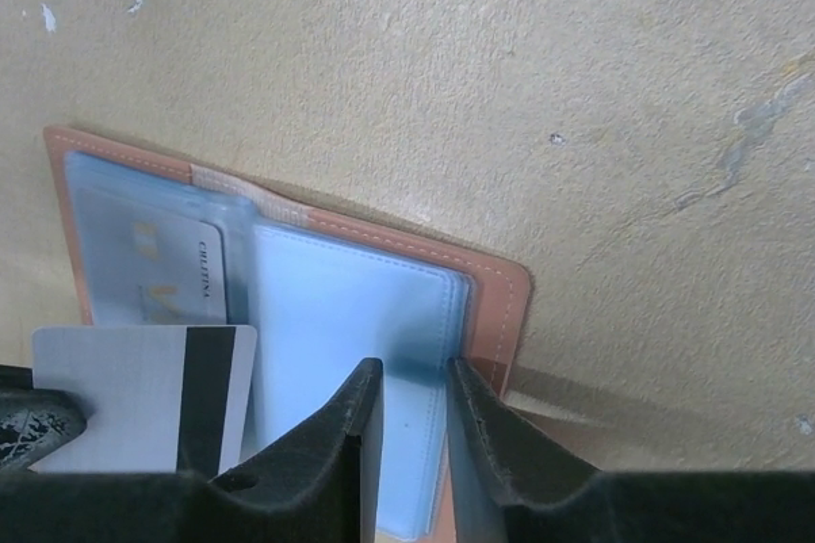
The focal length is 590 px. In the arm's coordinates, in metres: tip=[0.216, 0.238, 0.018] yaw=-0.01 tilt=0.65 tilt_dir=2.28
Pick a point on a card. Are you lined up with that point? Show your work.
Card: at (156, 379)
Where the gripper would land if it went straight down: (421, 361)
Offset right in the picture ≈ -0.065 m
Offset up in the picture ≈ -0.007 m
Picture right, in the arm's axes = (cos(yaw), sin(yaw)) = (cos(-0.01), sin(-0.01)) = (1.000, -0.010)
Picture up, in the arm's axes = (-sin(yaw), cos(yaw)) = (0.010, 1.000)
Move = offset right · picture right + offset up · picture up = -0.065 · (1.000, -0.010) + (-0.007) · (0.010, 1.000) = (-0.065, -0.006) m
Goal = tip + move = (0.216, 0.238) + (-0.065, -0.006) = (0.151, 0.232) m
Length of the move = √((-0.065)² + (-0.006)²) = 0.065 m
Lined up (within 0.02 m)? 0.065 ≥ 0.02, so no
